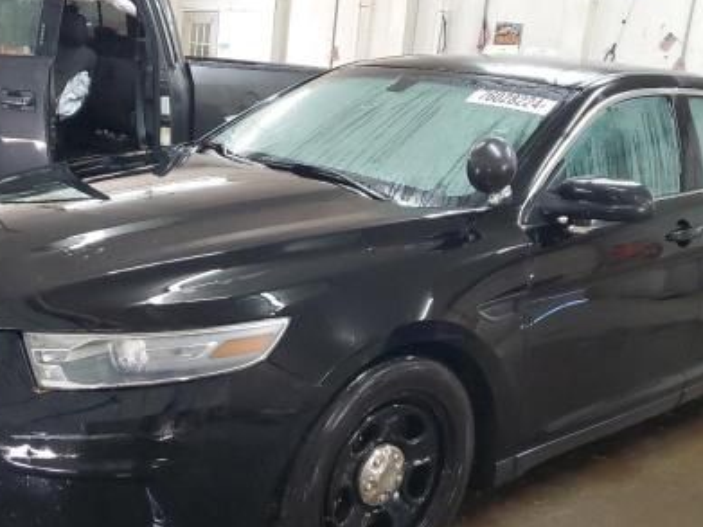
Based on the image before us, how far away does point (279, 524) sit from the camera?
6.66 ft

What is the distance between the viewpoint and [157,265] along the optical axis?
76.5 inches

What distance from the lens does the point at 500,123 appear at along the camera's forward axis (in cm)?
274

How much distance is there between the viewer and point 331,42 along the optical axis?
1151 centimetres

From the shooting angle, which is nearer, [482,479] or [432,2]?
[482,479]

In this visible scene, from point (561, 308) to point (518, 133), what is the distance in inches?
21.1

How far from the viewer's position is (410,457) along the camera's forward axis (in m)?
2.31

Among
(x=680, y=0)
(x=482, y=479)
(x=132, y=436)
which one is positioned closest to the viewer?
(x=132, y=436)

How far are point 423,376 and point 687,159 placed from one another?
1.49 metres

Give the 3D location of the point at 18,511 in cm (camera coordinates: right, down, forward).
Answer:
(-68, 51, 182)

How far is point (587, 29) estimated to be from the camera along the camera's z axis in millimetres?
8929

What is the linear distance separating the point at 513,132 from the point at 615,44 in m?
6.70

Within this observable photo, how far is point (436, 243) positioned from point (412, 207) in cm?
19

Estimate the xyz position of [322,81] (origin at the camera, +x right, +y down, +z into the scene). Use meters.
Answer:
(-0.11, -0.67, 3.38)

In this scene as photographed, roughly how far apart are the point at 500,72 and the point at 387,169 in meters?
0.61

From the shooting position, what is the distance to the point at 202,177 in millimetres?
2628

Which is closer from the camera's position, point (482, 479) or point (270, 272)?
point (270, 272)

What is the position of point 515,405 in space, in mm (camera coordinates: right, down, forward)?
(459, 398, 2487)

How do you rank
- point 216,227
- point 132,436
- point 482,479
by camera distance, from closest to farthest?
point 132,436
point 216,227
point 482,479

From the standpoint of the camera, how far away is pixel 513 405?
2482mm

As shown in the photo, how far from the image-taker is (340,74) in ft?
11.2

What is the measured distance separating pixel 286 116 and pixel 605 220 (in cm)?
123
